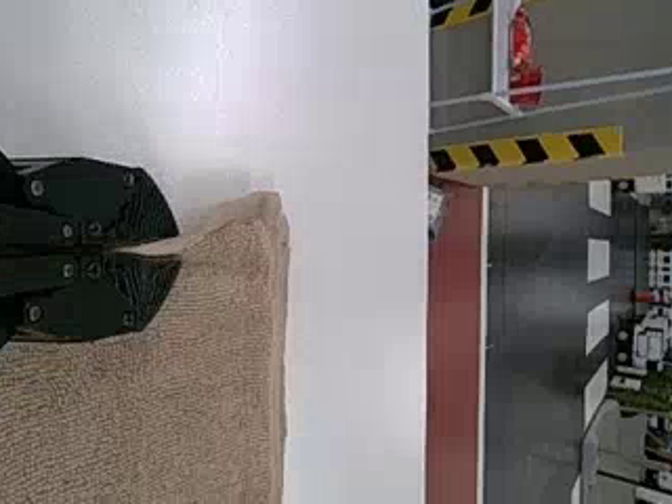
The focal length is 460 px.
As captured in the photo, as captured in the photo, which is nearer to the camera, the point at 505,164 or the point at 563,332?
the point at 505,164

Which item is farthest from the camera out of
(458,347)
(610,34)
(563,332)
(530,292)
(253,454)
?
(563,332)

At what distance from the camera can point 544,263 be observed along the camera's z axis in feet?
13.535

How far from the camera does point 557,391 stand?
15.016ft

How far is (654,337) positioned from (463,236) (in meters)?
7.122

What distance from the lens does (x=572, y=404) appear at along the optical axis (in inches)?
204.03

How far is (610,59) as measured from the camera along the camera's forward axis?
163.3 centimetres

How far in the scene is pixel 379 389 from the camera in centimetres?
35.5

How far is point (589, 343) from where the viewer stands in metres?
5.931

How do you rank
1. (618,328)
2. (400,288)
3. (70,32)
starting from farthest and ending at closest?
(618,328) → (400,288) → (70,32)

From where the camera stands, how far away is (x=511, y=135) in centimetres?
183.7

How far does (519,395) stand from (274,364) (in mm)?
3797

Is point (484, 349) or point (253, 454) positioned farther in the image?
point (484, 349)

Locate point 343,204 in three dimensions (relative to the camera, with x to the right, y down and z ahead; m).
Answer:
(0.005, -0.032, 0.312)

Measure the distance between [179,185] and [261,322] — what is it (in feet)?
0.272

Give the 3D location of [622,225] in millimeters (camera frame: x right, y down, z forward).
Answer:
(5212, -478, 8336)

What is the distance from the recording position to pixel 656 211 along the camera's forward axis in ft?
41.107

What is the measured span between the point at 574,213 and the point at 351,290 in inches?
217.16

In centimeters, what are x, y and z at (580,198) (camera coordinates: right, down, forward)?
(288.5, -63.3, 540.7)

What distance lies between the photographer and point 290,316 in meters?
0.276

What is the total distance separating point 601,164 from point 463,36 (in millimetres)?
801

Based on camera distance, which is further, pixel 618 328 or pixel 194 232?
pixel 618 328

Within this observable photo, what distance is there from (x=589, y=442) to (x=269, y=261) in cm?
679.2
